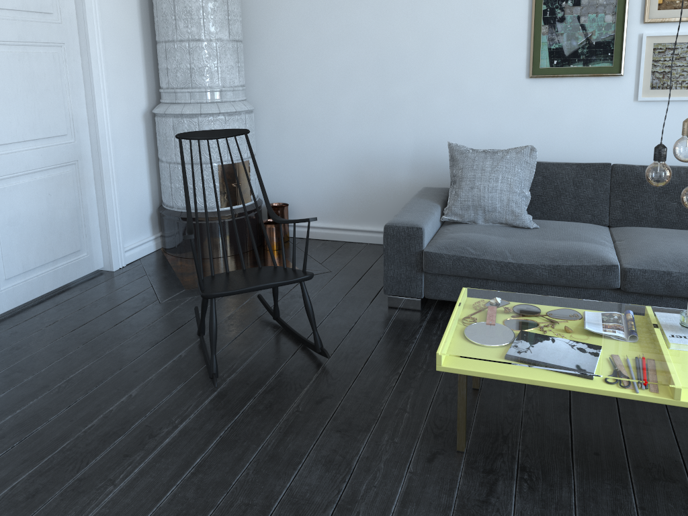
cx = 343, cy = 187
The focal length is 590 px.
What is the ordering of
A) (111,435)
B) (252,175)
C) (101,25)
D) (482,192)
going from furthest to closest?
1. (252,175)
2. (101,25)
3. (482,192)
4. (111,435)

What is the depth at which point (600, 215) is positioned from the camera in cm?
349

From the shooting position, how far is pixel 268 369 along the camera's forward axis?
2640 millimetres

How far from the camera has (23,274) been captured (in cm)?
339

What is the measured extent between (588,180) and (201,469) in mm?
2648

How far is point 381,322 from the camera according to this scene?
10.1 feet

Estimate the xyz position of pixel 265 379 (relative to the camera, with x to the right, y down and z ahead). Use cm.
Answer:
(-34, 83, 256)

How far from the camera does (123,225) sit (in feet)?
13.4

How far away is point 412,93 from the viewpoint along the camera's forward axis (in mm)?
4151

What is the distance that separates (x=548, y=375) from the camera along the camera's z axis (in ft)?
6.09

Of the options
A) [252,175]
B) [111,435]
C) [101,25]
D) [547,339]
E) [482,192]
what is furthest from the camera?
[547,339]

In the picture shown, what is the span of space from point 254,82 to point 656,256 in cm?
299

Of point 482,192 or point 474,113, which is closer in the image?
point 482,192

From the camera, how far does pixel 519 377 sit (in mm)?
1852

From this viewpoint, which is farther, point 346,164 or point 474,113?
point 346,164

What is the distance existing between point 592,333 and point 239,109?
30.5ft

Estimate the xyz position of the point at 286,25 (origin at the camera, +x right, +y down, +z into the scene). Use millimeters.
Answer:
(-423, -1195, 4358)

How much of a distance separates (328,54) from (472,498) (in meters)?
3.17

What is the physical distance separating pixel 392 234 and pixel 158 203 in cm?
208

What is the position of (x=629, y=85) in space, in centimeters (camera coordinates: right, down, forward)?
(178, -64, 369)

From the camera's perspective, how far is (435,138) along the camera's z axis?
4.16m

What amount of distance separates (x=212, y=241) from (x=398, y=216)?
151 centimetres
